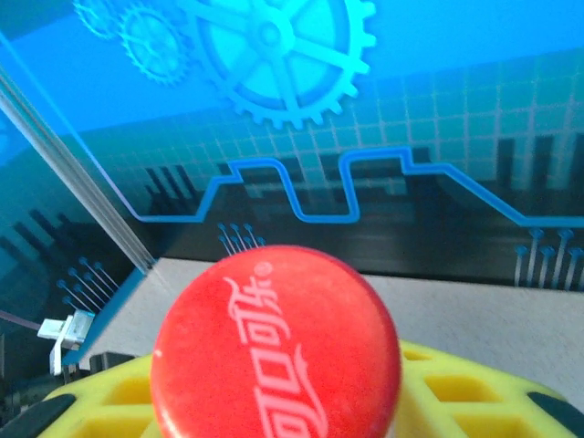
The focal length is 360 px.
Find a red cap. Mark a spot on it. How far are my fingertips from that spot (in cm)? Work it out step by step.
Where the fingertips would meet: pixel (298, 355), depth ≈ 9.3 cm
Red cap: pixel (278, 346), depth ≈ 5.3 cm
Ahead = object depth − fingertip depth = 5.3 − 9.3 = -4.0 cm
Right of the fingertips ≈ -0.4 cm
Down from the fingertips ≈ -1.6 cm
Straight-line distance = √(ahead² + right² + down²) = √((-4.0)² + (-0.4)² + (-1.6)²) = 4.3 cm
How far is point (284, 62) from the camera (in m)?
0.514
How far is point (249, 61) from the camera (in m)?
0.533
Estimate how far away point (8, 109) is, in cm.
74.3
